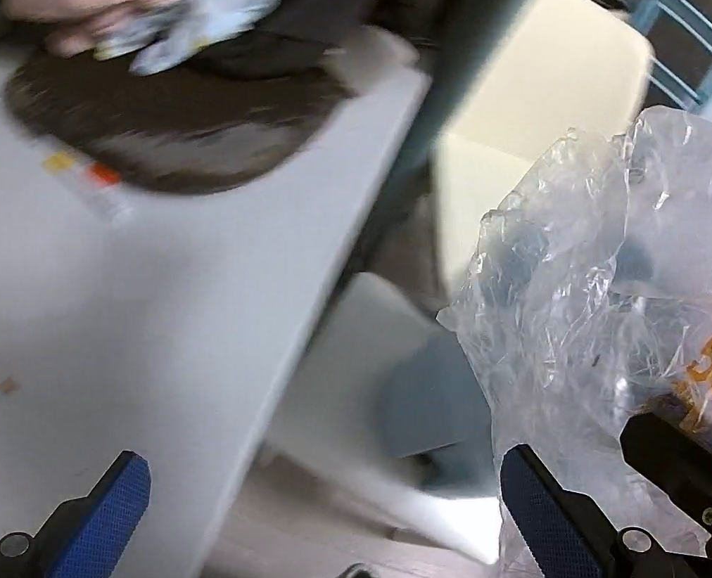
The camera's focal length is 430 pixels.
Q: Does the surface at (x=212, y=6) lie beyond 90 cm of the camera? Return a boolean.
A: False
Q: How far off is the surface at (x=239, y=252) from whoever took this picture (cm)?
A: 35.4 cm.
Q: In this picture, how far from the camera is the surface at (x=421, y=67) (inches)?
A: 24.2 in.
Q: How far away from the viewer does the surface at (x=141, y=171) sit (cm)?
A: 34.1 cm.
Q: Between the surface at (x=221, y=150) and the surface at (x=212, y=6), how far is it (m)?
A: 0.173 m.
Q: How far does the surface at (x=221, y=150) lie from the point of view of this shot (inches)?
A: 14.3 in.
